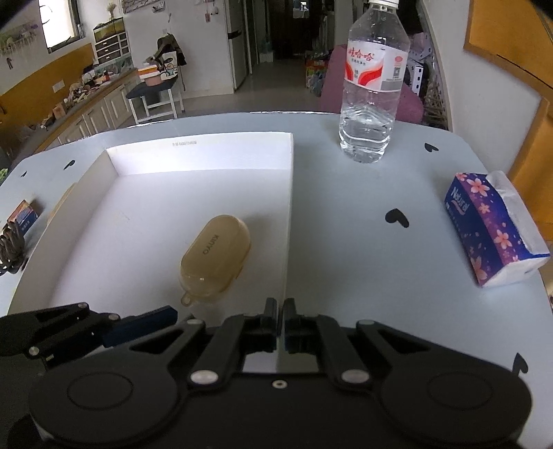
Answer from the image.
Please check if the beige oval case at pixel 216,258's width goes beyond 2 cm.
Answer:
yep
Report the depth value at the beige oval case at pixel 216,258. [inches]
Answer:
about 7.3 in
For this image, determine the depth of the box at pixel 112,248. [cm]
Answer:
about 23.9 cm
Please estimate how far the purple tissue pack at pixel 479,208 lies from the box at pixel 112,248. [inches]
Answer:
about 15.1 in
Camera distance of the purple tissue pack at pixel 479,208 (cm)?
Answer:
about 19.5 cm
